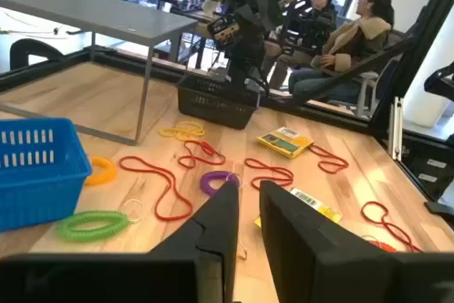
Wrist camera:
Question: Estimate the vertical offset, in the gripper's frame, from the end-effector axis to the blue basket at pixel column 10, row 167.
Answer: down: 7.7 cm

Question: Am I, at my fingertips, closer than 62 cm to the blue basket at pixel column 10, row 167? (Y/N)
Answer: Y

